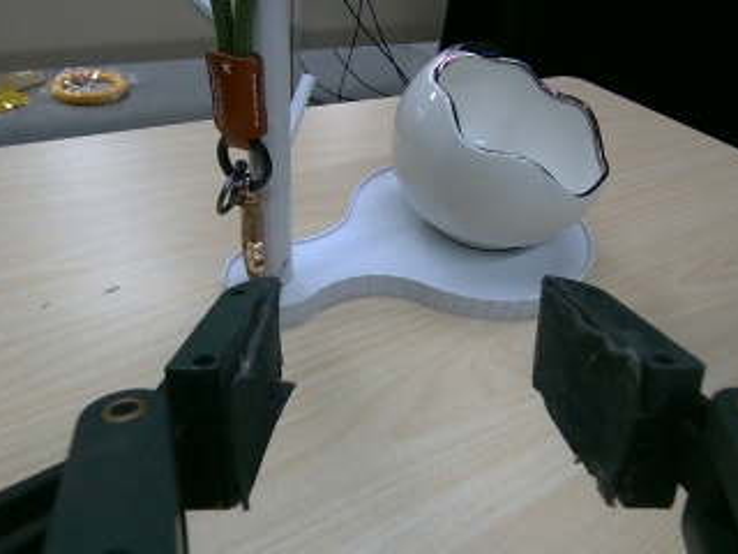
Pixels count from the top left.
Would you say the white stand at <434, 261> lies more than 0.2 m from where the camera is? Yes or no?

Yes.

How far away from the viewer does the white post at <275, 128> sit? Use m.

0.215 m.

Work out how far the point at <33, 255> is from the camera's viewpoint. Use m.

0.293 m.

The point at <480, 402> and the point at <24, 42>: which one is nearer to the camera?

The point at <480, 402>.

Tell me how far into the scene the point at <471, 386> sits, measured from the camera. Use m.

0.254 m.

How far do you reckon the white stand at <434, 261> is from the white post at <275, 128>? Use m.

0.132 m.

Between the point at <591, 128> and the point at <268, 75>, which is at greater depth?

The point at <591, 128>.

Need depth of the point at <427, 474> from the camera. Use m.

0.215 m.

